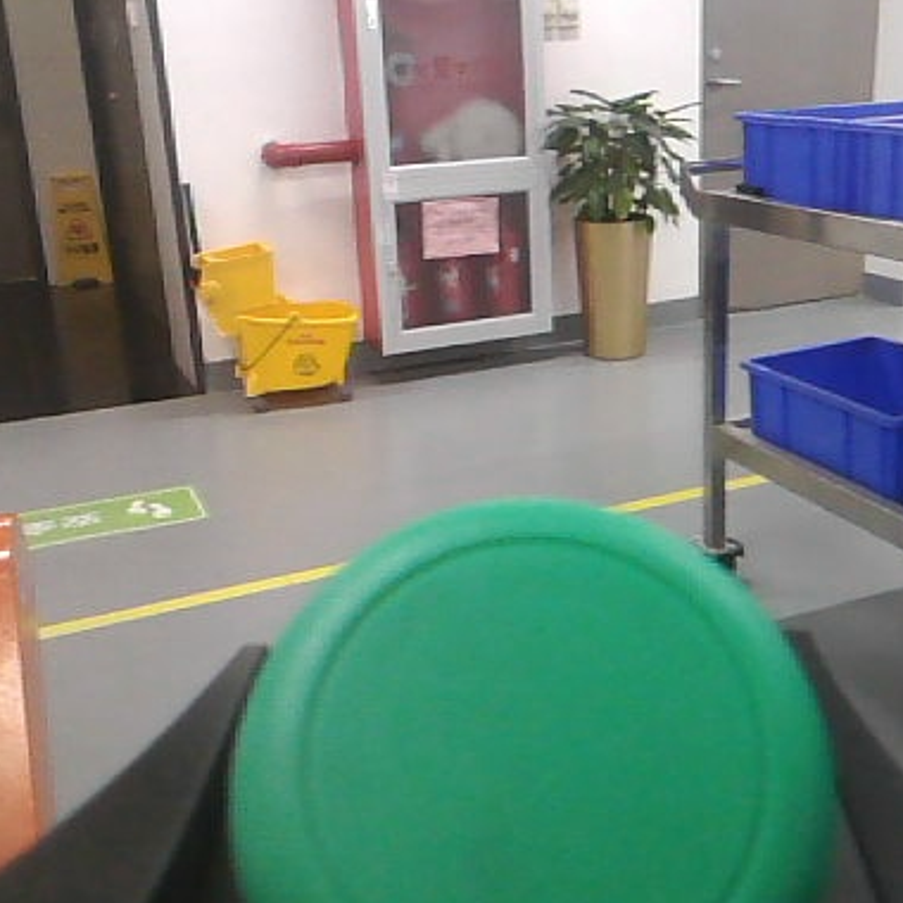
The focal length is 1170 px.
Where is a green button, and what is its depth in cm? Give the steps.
Position in the image: (535, 771)
Edge pixels: (234, 769), (832, 769)
Size in the image = 832 − 234 = 598 px
Physical size ≈ 4.1 cm
Depth = focal length × physical size ÷ size in the image = 1170 × 4.1 ÷ 598 = 8.0 cm
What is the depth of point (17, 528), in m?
1.03
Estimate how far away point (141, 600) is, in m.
2.69
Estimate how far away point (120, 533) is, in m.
3.07
